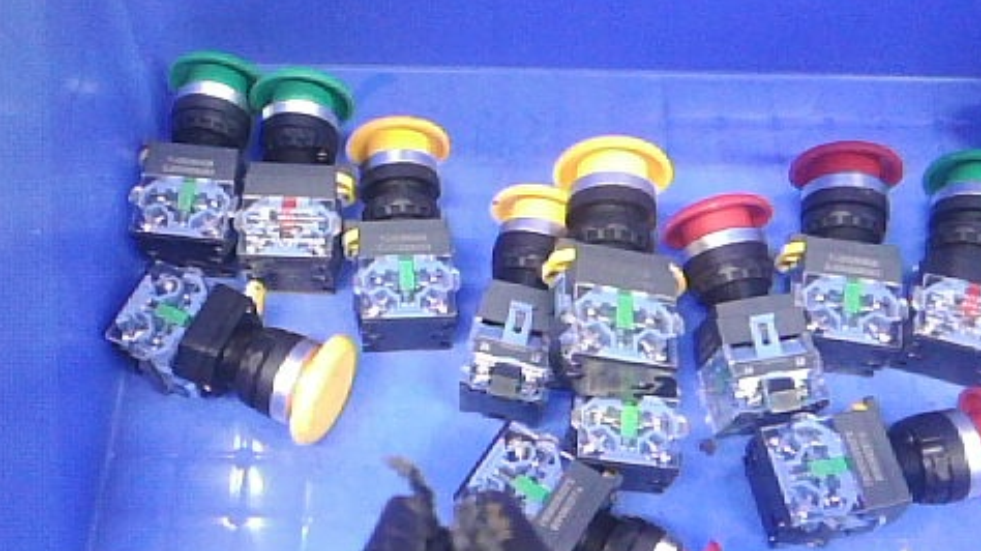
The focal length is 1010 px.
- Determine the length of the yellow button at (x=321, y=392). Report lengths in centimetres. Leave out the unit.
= 3.7
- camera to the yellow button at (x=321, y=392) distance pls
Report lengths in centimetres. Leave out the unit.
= 33.0
